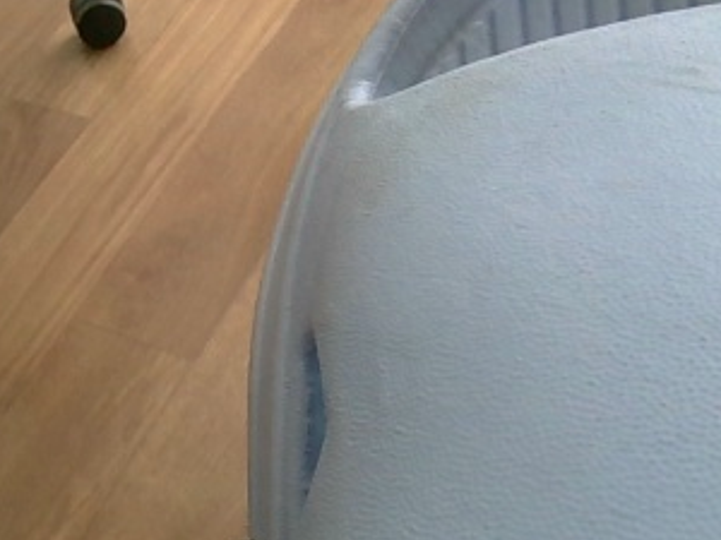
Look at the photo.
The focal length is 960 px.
### At what distance from the camera does the spot at (431,313) appear? No need to be exact. Answer in a sentence.
The range from the camera to the spot at (431,313) is 80 mm.

### how far the spot at (176,474) from the spot at (431,313)
No need to be exact. Answer in a sentence.
The straight-line distance between the spot at (176,474) and the spot at (431,313) is 558 mm.

### Estimate how far from the lens the spot at (681,193) is. No need to be exact. Answer in a sentence.
Seen from the camera, the spot at (681,193) lies at a depth of 80 mm.

